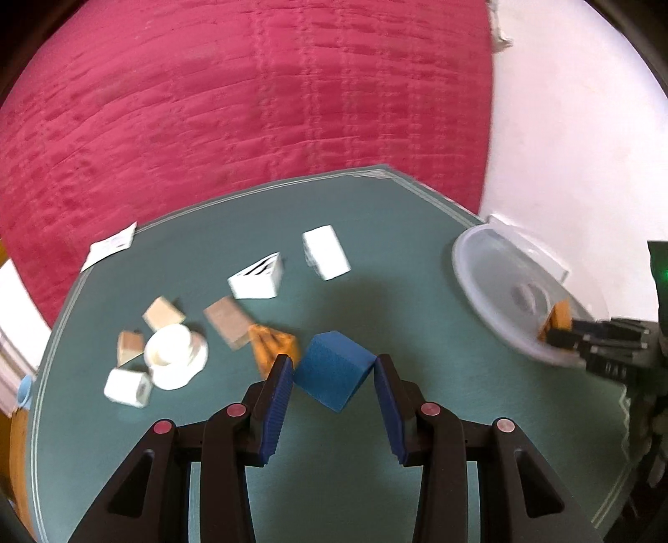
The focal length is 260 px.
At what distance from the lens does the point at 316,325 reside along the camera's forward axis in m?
0.239

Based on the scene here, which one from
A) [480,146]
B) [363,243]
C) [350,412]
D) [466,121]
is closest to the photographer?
[350,412]

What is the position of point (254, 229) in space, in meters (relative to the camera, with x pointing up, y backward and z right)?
(0.103, -0.385, -0.130)

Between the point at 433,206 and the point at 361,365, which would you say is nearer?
the point at 361,365

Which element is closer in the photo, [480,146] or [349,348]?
[349,348]

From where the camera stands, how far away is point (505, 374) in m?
0.185

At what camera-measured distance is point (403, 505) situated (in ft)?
0.401

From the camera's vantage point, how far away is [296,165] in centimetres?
57.2

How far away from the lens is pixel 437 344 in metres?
0.216

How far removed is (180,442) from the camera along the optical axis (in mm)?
60

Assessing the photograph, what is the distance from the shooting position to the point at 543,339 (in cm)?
19.8

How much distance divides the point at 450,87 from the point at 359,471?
0.914 metres

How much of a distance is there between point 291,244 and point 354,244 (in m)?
0.085

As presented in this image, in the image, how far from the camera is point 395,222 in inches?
14.89

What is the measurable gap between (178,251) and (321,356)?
1.187 ft

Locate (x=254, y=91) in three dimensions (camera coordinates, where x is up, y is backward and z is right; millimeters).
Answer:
(450, -421, -182)

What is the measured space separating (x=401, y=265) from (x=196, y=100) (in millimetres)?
550
